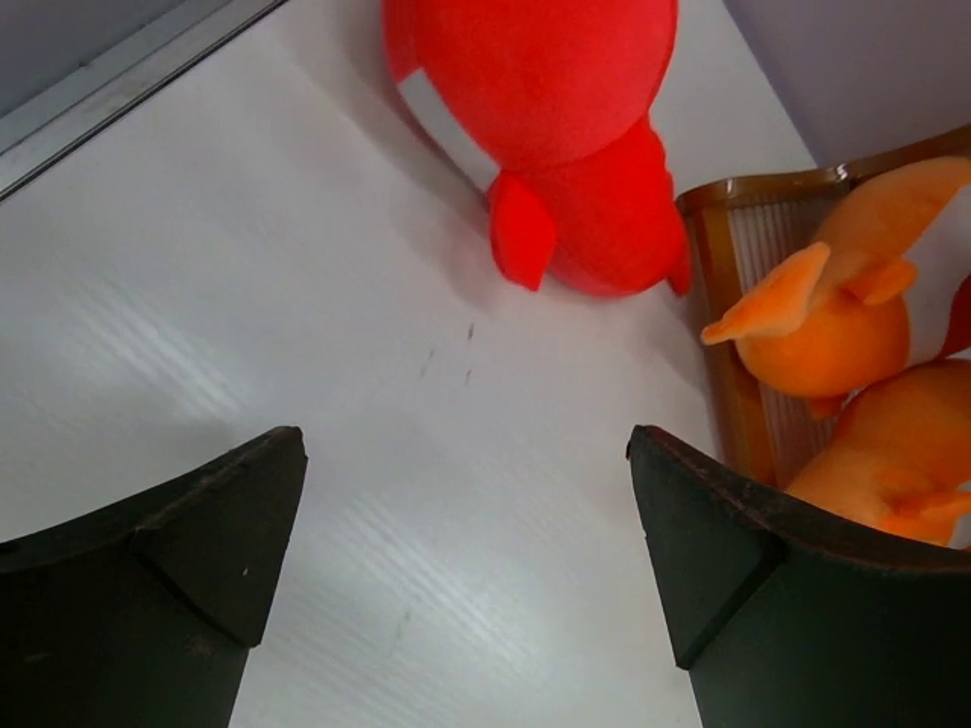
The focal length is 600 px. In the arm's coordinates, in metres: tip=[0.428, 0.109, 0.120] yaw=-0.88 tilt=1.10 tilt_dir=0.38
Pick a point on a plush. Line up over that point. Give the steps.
Plush: at (868, 304)
Where the gripper would land: (339, 442)
Offset right in the image ≈ 0.225 m
Offset up in the image ≈ 0.065 m
Image right, in the arm's axes = (cos(yaw), sin(yaw)) = (cos(-0.88), sin(-0.88)) = (0.637, -0.771)
Image up, in the arm's axes = (-sin(yaw), cos(yaw)) = (0.771, 0.637)
Move = offset right × image right + offset up × image up = 0.225 × (0.637, -0.771) + 0.065 × (0.771, 0.637) = (0.193, -0.132) m
Goal = tip + move = (0.428, 0.109) + (0.193, -0.132) = (0.621, -0.023) m
Distance to move = √(0.193² + (-0.132)²) = 0.234 m
Already lined up (within 0.02 m)? 0.234 ≥ 0.02, so no
